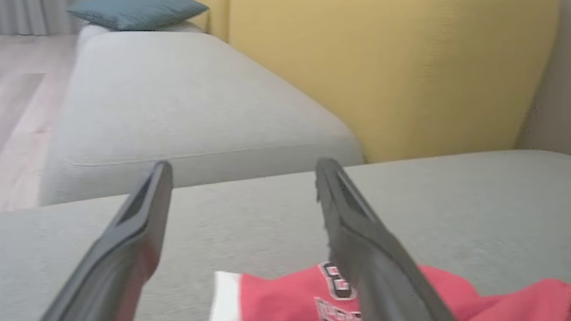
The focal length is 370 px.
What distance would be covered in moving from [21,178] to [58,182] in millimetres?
681

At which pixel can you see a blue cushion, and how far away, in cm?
(138, 7), 146.8 cm

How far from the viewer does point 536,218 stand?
415mm

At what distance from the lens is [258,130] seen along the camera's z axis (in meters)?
0.639

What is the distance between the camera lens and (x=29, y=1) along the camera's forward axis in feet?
9.190

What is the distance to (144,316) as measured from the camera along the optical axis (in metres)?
0.247

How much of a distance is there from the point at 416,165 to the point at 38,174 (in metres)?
1.067

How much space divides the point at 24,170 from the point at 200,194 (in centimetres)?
97.6

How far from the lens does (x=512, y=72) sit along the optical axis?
26.75 inches

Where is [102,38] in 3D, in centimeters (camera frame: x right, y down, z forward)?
(-66.0, -44.3, 123.5)

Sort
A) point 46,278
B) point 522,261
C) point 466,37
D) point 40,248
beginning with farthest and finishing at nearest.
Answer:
point 466,37
point 522,261
point 40,248
point 46,278

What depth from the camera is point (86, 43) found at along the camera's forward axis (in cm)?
127.9

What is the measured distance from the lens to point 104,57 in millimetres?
948

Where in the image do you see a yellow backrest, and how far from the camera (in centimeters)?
[392, 42], 66.8 centimeters

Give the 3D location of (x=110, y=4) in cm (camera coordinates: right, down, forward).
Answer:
(-76.1, -68.4, 147.9)

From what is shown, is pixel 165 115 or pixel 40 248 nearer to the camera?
pixel 40 248

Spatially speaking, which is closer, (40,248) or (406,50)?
(40,248)

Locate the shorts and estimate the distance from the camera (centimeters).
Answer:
(272, 319), 20.9 centimeters

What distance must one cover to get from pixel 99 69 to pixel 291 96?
1.589 feet

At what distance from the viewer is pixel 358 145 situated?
2.446ft
